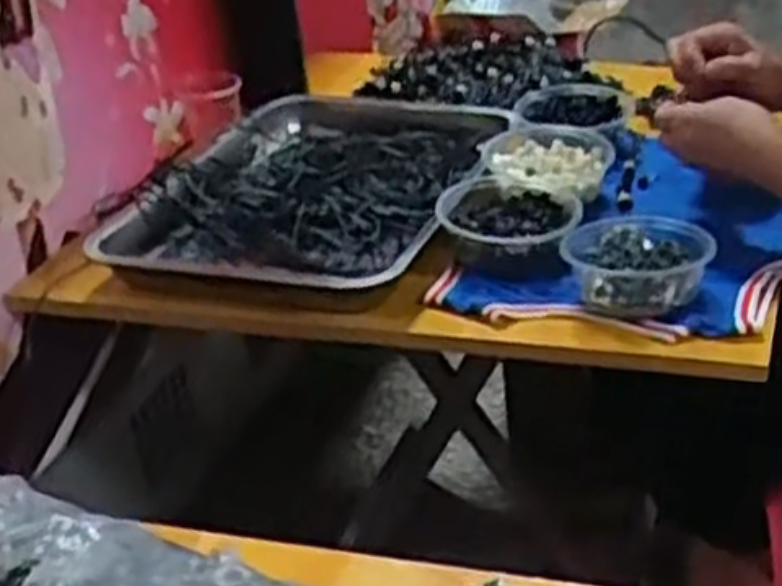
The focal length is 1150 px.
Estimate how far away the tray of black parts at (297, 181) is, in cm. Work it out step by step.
Edges: (83, 248), (508, 114)
True size ≈ 39.9 cm
Apparent size = √((508 - 83)² + (248 - 114)²) = 446 px
Distance from the camera = focal length × true size / apparent size = 1150 × 39.9 / 446 = 102.9 cm
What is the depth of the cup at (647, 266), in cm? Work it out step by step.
Edges: (559, 251), (717, 251)
True size ≈ 11.7 cm
Apparent size = 717 - 559 = 158 px
Distance from the camera = focal length × true size / apparent size = 1150 × 11.7 / 158 = 85.2 cm
